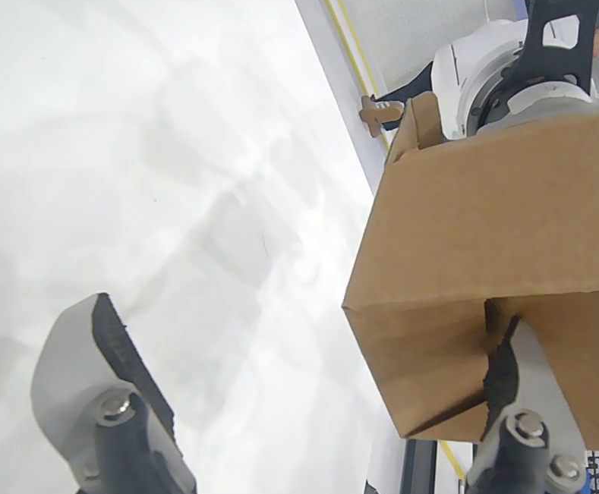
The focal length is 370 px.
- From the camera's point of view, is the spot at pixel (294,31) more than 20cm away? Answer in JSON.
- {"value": true}
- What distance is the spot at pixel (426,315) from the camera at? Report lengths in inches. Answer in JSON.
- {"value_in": 3.8}
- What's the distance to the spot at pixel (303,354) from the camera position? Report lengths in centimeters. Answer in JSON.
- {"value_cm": 35.6}
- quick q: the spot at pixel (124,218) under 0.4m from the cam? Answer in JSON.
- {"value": true}
